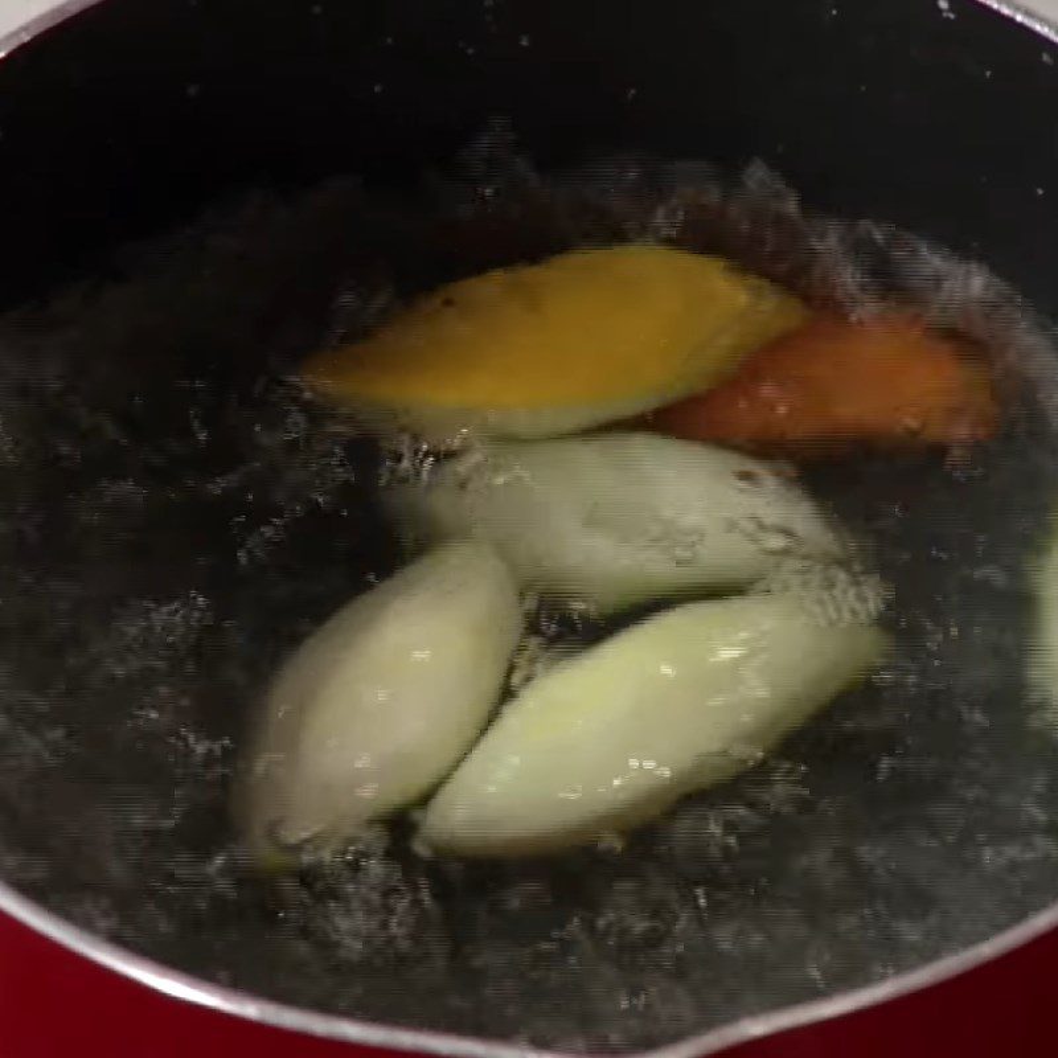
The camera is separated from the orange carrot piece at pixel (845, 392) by 35 centimetres.
